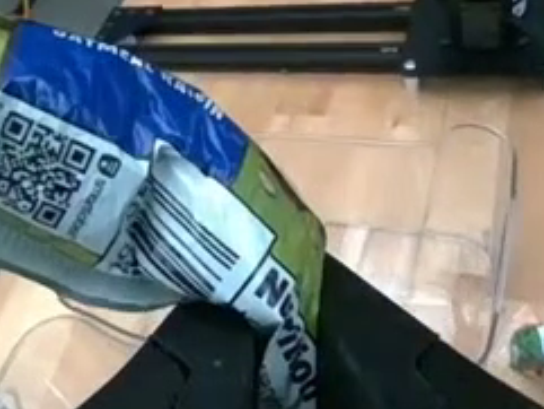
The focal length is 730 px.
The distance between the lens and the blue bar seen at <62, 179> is 8 centimetres.
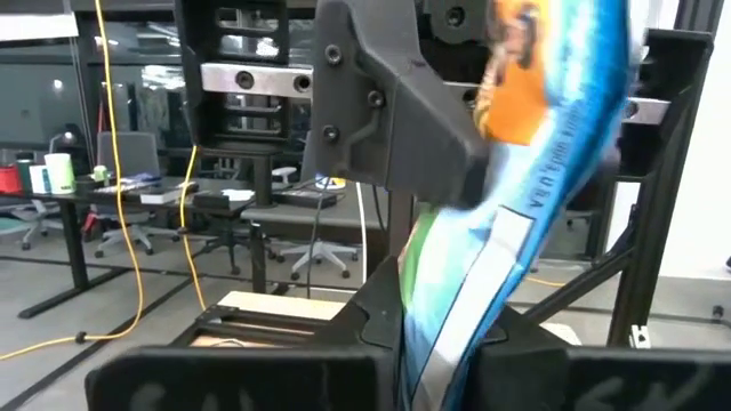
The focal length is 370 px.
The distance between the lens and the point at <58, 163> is 212 centimetres.
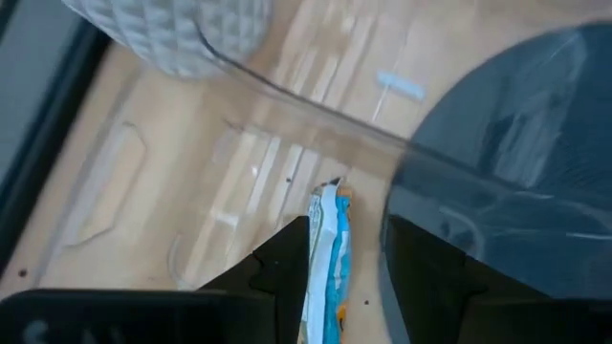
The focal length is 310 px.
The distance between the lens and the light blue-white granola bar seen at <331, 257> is 22 centimetres.
